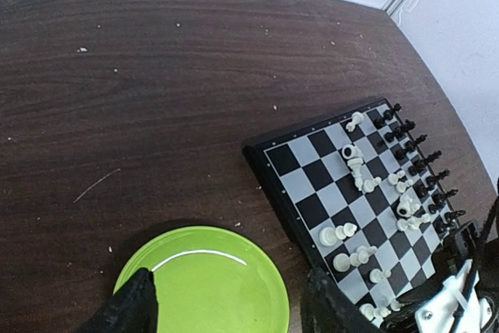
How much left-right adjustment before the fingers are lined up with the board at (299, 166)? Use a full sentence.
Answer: The off-center distance of the board at (299, 166) from the gripper centerline is 7.6 centimetres right.
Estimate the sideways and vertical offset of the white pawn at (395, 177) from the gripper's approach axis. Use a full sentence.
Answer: Aligning the claw with the white pawn at (395, 177) in the gripper's frame takes 21.9 centimetres right and 11.1 centimetres down.
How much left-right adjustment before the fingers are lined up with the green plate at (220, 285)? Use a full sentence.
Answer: The off-center distance of the green plate at (220, 285) from the gripper centerline is 0.8 centimetres left.
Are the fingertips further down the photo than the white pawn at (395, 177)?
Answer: Yes.
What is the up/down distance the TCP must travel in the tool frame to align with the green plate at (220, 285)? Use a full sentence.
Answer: For the arm to point straight at the green plate at (220, 285), its up/down shift in the gripper's own frame is 13.4 centimetres down.
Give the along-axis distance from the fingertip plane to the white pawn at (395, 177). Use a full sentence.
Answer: The forward offset of the white pawn at (395, 177) from the gripper's fingertips along the gripper's axis is 22.7 centimetres.
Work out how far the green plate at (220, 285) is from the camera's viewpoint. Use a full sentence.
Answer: Looking through the camera, the green plate at (220, 285) is about 23.5 centimetres away.
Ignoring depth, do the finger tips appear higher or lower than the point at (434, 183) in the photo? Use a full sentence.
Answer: In the photo, the finger tips appear lower than the point at (434, 183).
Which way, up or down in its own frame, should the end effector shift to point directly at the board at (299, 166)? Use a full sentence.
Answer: To aim directly at the board at (299, 166), the end effector must shift, in its own frame, down.
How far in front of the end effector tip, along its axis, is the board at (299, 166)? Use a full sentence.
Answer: Along the gripper's pointing direction, the board at (299, 166) lies ahead of the fingertips by 20.6 centimetres.
